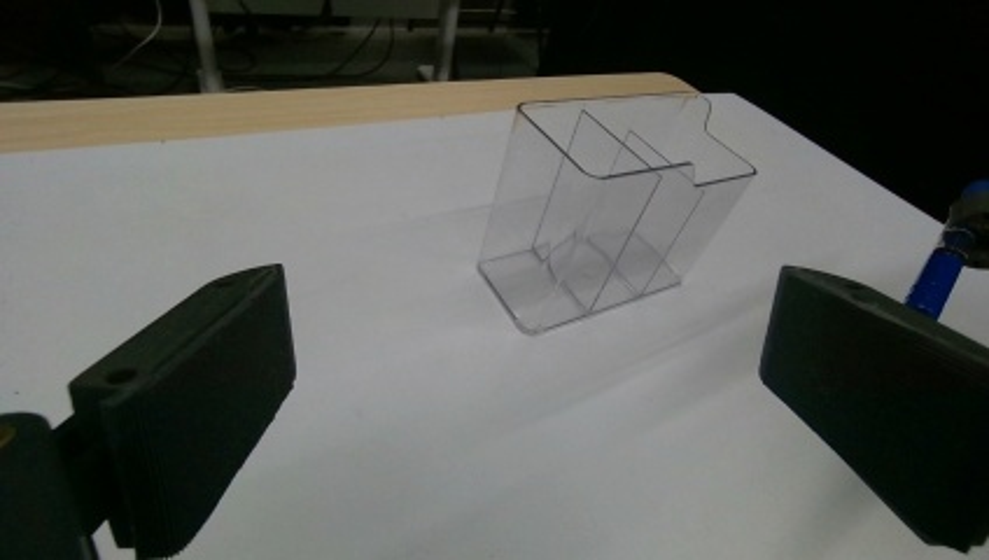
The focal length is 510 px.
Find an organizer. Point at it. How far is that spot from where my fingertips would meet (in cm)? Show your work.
Where the fingertips would meet: at (539, 289), depth ≈ 11.2 cm
Organizer: at (623, 183), depth ≈ 21.2 cm
Ahead = object depth − fingertip depth = 21.2 − 11.2 = 10.0 cm
Right of the fingertips ≈ 4.4 cm
Down from the fingertips ≈ -4.3 cm
Distance = √(ahead² + right² + down²) = √(10.0² + 4.4² + (-4.3)²) = 11.7 cm
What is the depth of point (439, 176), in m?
0.36
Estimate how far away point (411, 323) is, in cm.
26.0
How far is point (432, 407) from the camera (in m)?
0.23
